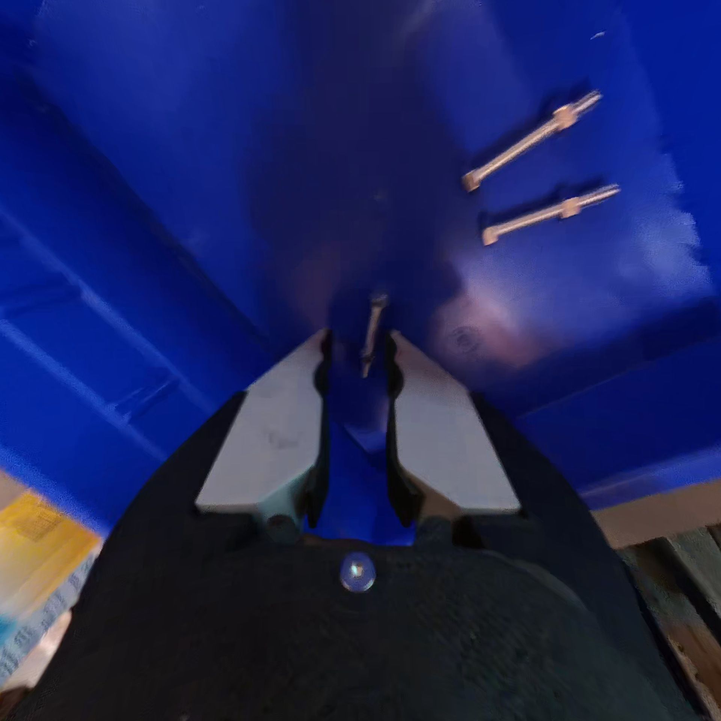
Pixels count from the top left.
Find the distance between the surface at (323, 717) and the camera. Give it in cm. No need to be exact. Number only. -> 4
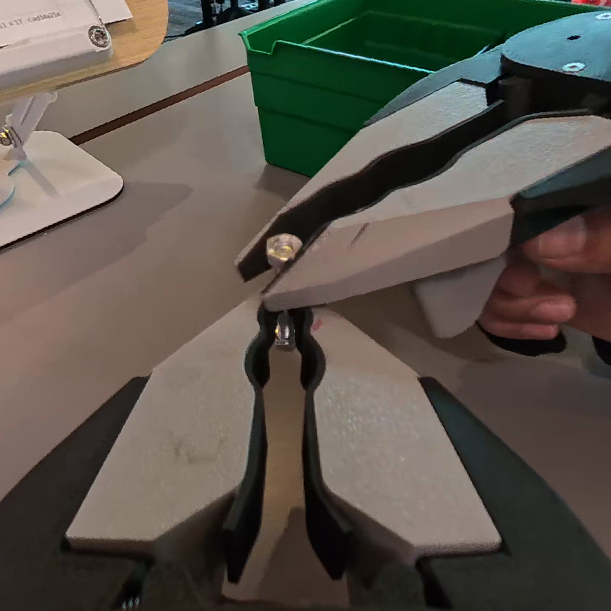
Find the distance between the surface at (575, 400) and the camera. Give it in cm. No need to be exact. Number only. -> 24
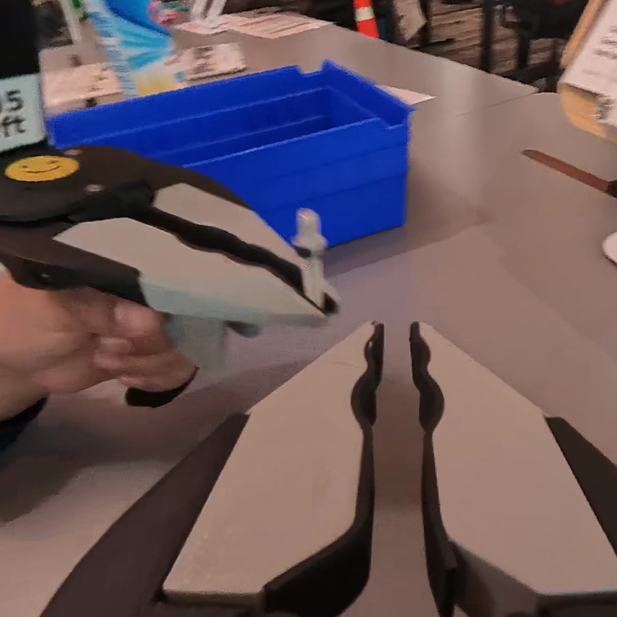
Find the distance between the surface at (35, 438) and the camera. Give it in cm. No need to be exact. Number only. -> 34
